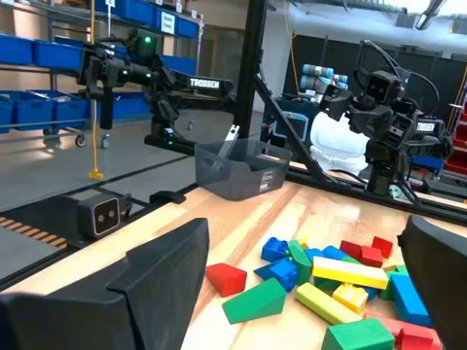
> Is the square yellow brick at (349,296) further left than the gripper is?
no
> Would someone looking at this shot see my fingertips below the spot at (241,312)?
no
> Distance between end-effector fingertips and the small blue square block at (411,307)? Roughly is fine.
approximately 30 cm
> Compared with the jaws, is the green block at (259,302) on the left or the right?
left
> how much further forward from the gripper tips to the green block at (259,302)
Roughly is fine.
approximately 17 cm
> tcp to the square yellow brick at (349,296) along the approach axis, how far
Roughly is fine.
approximately 19 cm
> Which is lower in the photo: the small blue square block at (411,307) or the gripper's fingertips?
the small blue square block at (411,307)
